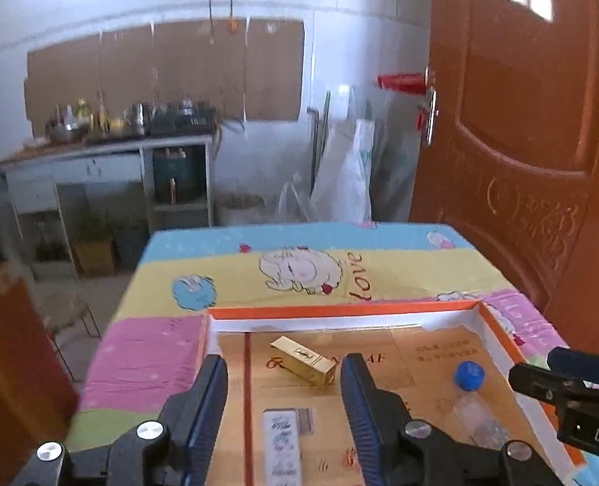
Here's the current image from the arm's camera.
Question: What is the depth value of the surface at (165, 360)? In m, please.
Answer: 0.30

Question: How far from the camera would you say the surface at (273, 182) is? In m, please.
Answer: 2.15

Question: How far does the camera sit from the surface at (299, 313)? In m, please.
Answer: 0.33

